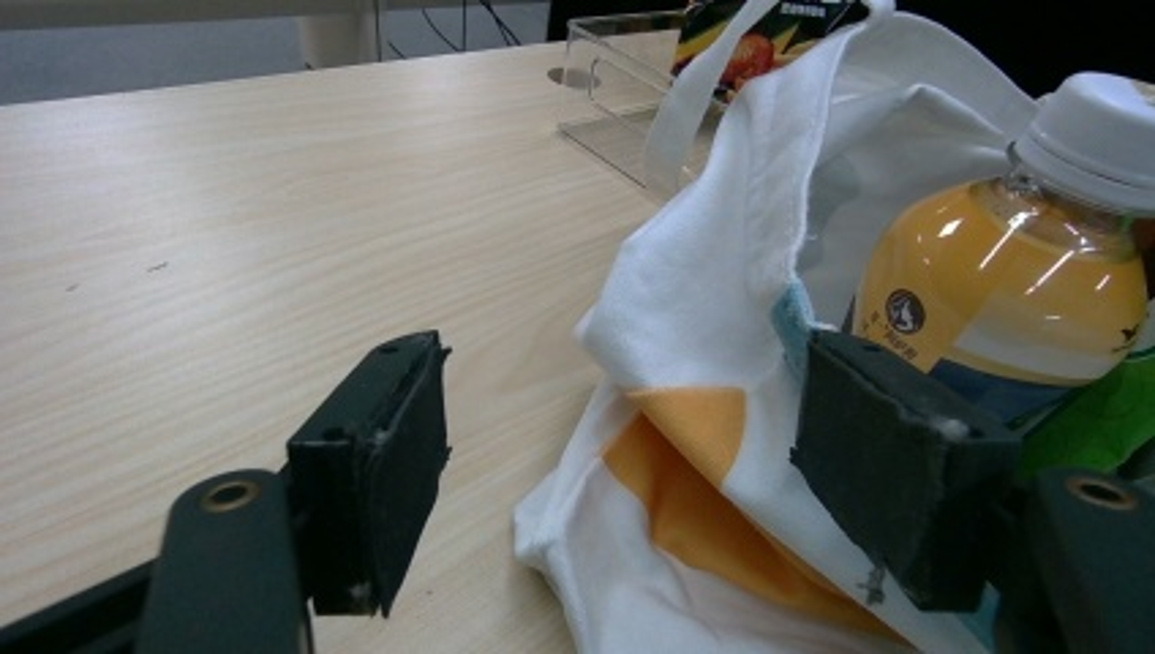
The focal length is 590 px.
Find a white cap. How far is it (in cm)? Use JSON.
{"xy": [1085, 145], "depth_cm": 11.9}
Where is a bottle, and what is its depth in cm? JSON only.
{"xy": [1001, 295], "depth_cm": 13.2}
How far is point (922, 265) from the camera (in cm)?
14.6
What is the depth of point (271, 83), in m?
0.44
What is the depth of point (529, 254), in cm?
33.2
